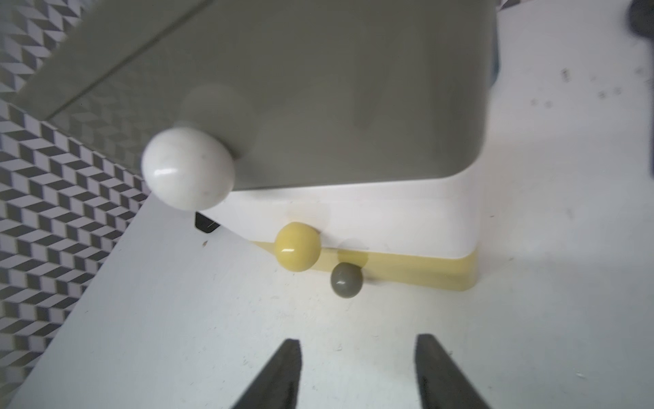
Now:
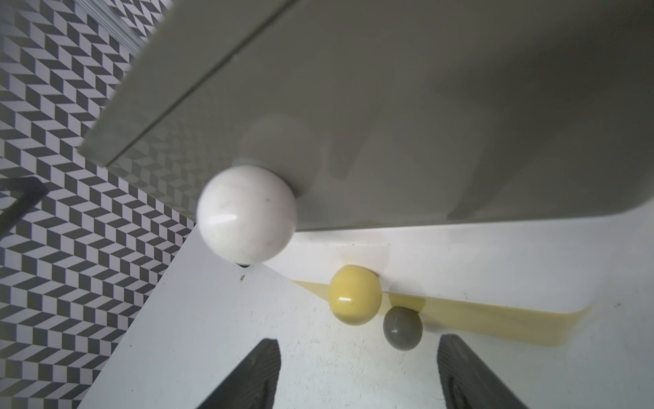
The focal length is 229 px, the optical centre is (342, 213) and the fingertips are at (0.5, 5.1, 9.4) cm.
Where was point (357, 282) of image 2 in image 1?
[299, 235]
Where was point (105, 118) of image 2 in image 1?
[42, 73]
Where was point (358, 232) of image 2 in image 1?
[292, 191]
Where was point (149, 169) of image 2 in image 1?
[91, 126]
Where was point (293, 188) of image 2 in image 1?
[232, 150]
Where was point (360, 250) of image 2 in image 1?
[298, 208]
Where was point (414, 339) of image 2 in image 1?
[355, 288]
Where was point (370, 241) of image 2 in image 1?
[304, 199]
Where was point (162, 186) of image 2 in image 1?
[109, 147]
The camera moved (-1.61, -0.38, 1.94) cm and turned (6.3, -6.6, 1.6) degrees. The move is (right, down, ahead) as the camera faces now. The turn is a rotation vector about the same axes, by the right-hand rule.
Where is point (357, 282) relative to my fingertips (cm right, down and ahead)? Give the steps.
Same point in image 1: (299, 235)
Lens distortion: small
With the camera's turn undone = (299, 235) rotated by (-6.3, 6.6, -1.6) degrees = (326, 261)
Parallax in x = 326 - 357 = -31 px
Pixels from centre = 326 - 342 = -16 px
Depth = (focal length × move right - pixels from centre × move ahead) / parallax = (229 × (-1.61) - (-16) × 1.94) / (-31) = (-368.69 - (-31.04)) / (-31) = -337.65 / (-31) = 10.9 cm
Right of the camera ≈ 0.7 cm
Down from the camera ≈ 3.1 cm
From the fingertips = (right, down, depth) - fingertips = (0.7, 3.1, 10.9) - (0.5, 5.1, 9.4) = (0.2, -2.0, 1.5) cm
Would closing now pinch that exact spot? no
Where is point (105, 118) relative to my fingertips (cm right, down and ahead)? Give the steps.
Same point in image 1: (42, 73)
Lens distortion: small
With the camera's turn undone = (42, 73) rotated by (-6.3, 6.6, -1.6) degrees = (114, 126)
Parallax in x = 114 - 105 = 9 px, too small to triangulate
Depth ≈ 7.5 cm
Right of the camera ≈ -7.9 cm
Down from the camera ≈ -2.9 cm
From the fingertips = (right, down, depth) - fingertips = (-7.9, -2.9, 7.5) - (0.5, 5.1, 9.4) = (-8.4, -8.0, -1.9) cm
Would closing now pinch that exact spot? no
